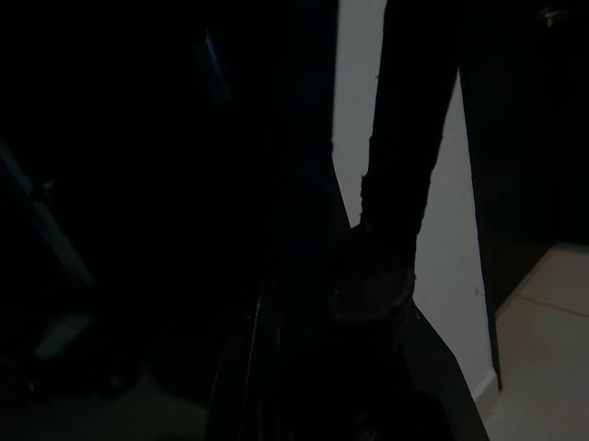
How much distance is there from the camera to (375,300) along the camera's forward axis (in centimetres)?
7.4

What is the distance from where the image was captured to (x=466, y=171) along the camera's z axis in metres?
0.708

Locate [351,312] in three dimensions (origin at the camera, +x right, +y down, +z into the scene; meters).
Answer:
(0.011, 0.019, 0.074)

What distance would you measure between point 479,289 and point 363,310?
85.4 centimetres

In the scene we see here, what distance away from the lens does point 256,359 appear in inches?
2.86

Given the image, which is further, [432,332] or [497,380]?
[497,380]

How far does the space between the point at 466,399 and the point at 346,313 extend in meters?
0.027

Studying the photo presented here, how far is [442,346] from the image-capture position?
0.074 metres

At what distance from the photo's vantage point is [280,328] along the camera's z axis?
7.4cm

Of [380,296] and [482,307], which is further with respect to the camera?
[482,307]

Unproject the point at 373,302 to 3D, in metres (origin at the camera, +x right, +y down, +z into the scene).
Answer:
(0.016, 0.018, 0.074)

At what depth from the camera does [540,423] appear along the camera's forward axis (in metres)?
0.849

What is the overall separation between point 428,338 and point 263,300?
34 millimetres

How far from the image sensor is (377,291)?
0.075m

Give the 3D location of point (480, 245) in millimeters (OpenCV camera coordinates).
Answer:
(404, 68, 803)

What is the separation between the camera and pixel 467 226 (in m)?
0.753

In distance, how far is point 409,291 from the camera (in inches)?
2.92

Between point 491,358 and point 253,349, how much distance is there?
0.960 metres

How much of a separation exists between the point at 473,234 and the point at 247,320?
79.4 cm
